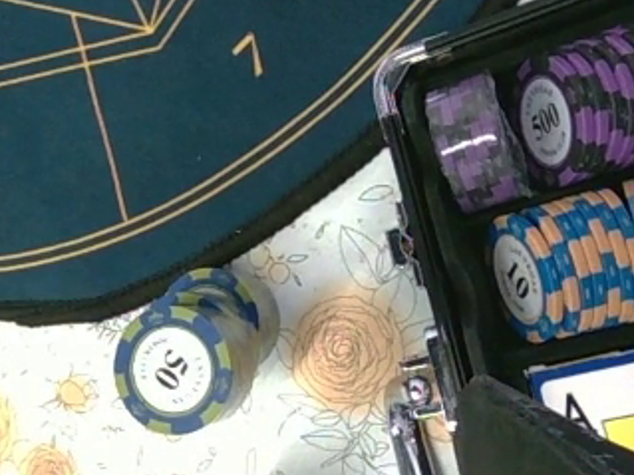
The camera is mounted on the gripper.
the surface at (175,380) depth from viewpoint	26.1 cm
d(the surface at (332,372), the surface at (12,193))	15.8 cm
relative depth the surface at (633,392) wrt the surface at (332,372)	-5.8 cm
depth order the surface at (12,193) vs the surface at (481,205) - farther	the surface at (12,193)
